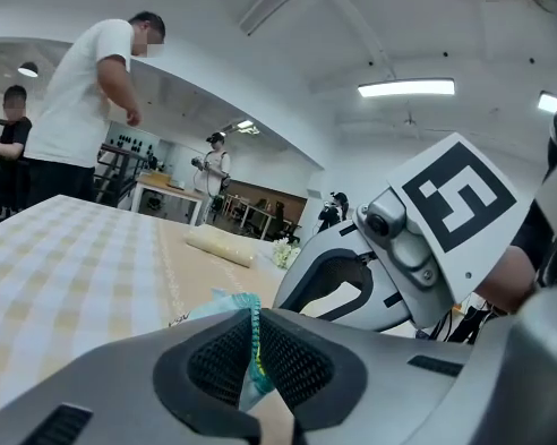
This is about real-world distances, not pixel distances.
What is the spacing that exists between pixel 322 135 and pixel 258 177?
223.8 centimetres

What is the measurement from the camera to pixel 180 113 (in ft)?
13.05

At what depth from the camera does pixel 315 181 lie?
13.880 feet

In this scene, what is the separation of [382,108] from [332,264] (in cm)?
389.8

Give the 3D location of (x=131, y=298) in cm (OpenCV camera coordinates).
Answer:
(-23.8, 12.7, 20.6)

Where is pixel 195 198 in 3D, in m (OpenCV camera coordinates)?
(-0.967, -0.287, 1.844)

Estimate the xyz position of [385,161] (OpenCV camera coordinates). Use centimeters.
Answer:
(226.2, -127.0, 329.2)

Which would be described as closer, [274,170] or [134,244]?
[134,244]

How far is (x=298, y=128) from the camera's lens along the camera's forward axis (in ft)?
10.36

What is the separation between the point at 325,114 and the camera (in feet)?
11.52

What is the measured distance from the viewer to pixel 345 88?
267.4 cm

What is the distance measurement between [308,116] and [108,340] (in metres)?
3.97

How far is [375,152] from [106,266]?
438.1 centimetres

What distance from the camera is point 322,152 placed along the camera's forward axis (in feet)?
12.32

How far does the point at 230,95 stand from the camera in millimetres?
2187

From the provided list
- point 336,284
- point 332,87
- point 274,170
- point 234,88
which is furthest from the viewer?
point 274,170

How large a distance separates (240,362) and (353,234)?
123 mm

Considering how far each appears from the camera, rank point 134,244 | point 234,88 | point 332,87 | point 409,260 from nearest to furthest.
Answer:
point 409,260, point 134,244, point 234,88, point 332,87

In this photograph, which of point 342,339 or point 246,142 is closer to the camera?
point 342,339

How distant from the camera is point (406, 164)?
0.12 meters

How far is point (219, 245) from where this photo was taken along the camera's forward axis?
1.685 ft

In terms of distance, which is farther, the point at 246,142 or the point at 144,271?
the point at 246,142

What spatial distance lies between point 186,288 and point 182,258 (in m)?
0.13
